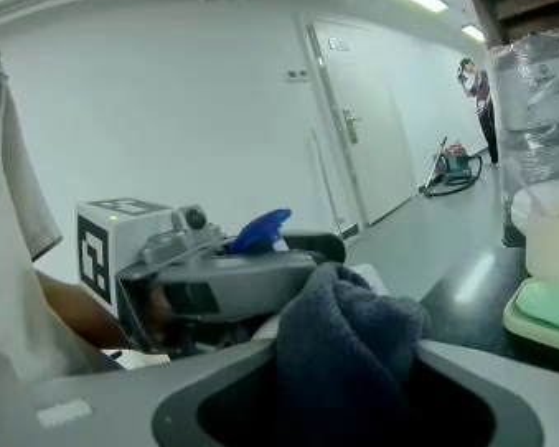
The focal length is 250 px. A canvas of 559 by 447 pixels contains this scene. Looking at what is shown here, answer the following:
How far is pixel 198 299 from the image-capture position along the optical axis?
6.10 inches

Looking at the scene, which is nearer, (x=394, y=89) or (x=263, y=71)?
(x=263, y=71)

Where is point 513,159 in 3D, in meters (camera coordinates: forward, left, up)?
(0.819, -1.087, 0.312)

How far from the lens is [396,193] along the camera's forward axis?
2433 millimetres

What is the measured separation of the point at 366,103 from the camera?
2.199m

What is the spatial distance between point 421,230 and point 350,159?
89.6 cm

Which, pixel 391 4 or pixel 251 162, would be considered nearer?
pixel 251 162

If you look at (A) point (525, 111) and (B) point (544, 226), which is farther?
(A) point (525, 111)

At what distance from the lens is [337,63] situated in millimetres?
2027

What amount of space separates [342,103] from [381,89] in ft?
2.103

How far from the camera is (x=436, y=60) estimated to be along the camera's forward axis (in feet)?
9.027

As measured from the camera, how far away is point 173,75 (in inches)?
61.09

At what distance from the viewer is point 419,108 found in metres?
2.579

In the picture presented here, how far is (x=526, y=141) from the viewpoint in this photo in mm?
738

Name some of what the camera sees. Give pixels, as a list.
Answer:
- cloth (342, 352)

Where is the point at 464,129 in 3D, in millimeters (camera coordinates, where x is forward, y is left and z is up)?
(3108, -2892, 1554)

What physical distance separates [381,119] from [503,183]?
1641 mm

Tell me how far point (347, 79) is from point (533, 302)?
7.952 ft
